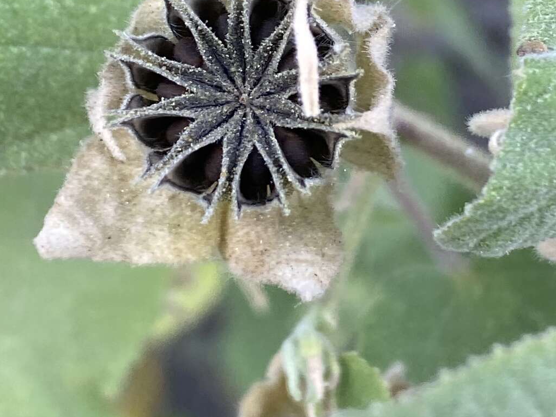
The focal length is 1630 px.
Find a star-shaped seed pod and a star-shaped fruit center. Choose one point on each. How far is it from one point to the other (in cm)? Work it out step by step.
Star-shaped seed pod: pixel (231, 125), depth ≈ 9.5 cm
Star-shaped fruit center: pixel (233, 97), depth ≈ 9.6 cm
Offset in the image plane ≈ 0.2 cm
Depth offset = 9.6 − 9.5 = 0.1 cm
Distance = √(offset in the image plane² + depth offset²) = √(0.2² + 0.1²) = 0.2 cm
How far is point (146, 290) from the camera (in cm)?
13.3
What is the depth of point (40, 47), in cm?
10.0
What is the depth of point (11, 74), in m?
0.10
